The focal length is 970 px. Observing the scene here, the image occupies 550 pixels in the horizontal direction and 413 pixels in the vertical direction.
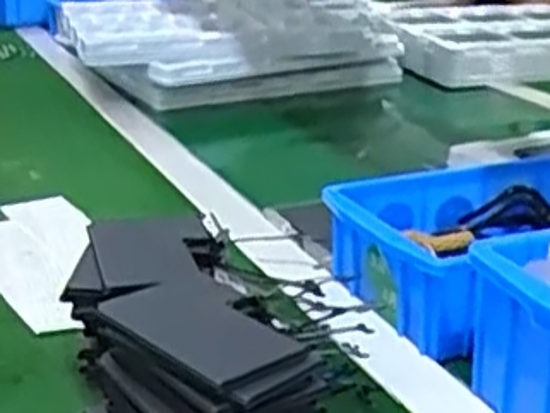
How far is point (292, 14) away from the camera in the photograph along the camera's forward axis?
3.860ft

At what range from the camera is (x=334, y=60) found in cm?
111.7

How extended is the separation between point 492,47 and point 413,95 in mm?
112

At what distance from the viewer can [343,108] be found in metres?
1.152

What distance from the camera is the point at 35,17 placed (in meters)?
1.465

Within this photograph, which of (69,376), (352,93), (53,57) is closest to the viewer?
(69,376)

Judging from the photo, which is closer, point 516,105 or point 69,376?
point 69,376

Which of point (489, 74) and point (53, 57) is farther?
point (53, 57)

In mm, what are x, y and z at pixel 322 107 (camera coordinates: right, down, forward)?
(57, -119, 1153)

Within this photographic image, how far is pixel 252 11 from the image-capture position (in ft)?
4.057

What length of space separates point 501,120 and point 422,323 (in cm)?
66.7

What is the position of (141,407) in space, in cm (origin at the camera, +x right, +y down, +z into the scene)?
(-5.5, 8.3, 40.2)

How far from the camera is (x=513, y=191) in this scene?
0.639 m

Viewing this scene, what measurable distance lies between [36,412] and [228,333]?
0.109 metres

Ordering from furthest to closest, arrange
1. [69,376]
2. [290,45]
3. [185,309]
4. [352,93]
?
1. [352,93]
2. [290,45]
3. [69,376]
4. [185,309]

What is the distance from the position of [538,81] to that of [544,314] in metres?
0.808

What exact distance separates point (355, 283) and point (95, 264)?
187 millimetres

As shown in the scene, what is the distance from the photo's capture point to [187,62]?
104.1 centimetres

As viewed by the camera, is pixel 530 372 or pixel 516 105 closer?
pixel 530 372

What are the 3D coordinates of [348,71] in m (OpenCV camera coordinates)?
(0.087, -0.160, 1.141)

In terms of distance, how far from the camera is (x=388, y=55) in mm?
1133

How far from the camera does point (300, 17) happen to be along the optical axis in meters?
1.170

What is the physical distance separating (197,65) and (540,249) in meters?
0.637
